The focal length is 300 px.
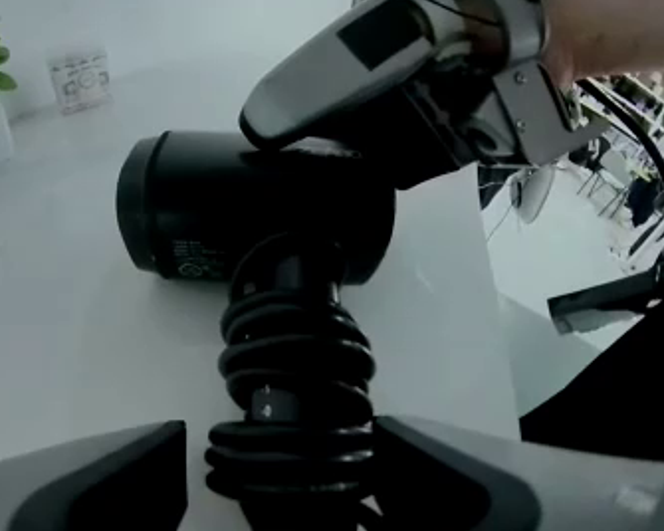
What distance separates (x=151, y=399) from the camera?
12.9 centimetres

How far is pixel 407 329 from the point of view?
0.612 ft

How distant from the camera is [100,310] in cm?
14.8

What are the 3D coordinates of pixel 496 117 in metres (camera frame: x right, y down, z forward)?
(0.083, -0.071, 0.134)

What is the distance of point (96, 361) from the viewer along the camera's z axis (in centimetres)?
13.1

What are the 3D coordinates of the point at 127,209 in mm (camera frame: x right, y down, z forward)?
(-93, -27, 116)

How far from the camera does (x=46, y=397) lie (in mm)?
110

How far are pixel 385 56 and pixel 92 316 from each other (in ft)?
0.672

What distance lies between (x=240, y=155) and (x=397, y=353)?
139mm

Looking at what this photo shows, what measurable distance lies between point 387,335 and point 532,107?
0.483 ft

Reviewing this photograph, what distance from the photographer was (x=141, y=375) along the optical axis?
0.443ft

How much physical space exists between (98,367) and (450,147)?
9.48 inches

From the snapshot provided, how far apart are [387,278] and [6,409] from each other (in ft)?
0.822

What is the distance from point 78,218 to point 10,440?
0.532ft

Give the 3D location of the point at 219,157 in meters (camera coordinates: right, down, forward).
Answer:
(-0.051, -0.051, 0.127)

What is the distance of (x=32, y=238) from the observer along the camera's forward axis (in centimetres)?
15.4

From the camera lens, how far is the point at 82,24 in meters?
0.252

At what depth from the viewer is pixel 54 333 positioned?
0.428 ft
